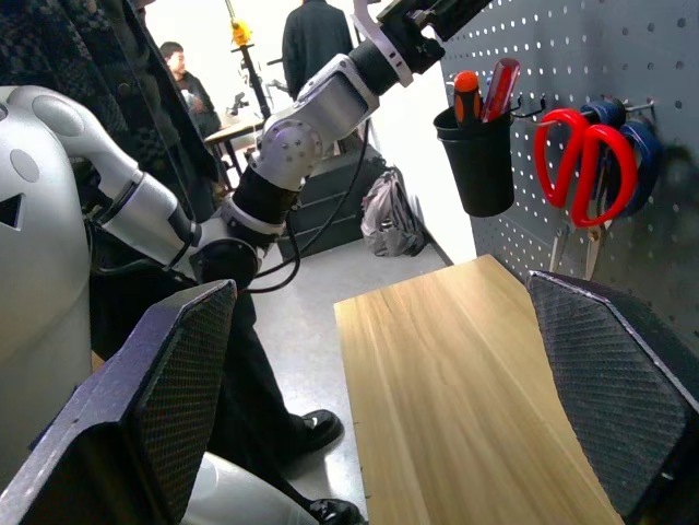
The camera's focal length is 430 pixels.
[request] Depth to the black cup at <475, 153>, please. Tell me briefly.
[reply] About 0.428 m.
[request] Depth-wise, the point at <460, 488> or the point at <512, 269>: which comes first? Answer in a sentence.
[reply] That's the point at <460, 488>.
[request] dist the black cup at <475, 153> to the small screwdriver at <466, 96>? Answer in a sentence.
[reply] It's about 0.069 m.
[request] Give the depth of the point at <153, 415> relative to the camera. Answer in a sentence.
[reply] The point at <153, 415> sits about 0.062 m away.
[request] The point at <512, 269> to the point at <460, 488>, how far? Tell me briefly.
[reply] Around 0.408 m.
[request] What distance is the small screwdriver at <466, 96> from the camera at? Tell me briefly.
[reply] Approximately 0.375 m.
[request] Estimate the distance from the camera to the point at <511, 427>. Tell me briefly.
[reply] Roughly 0.428 m.
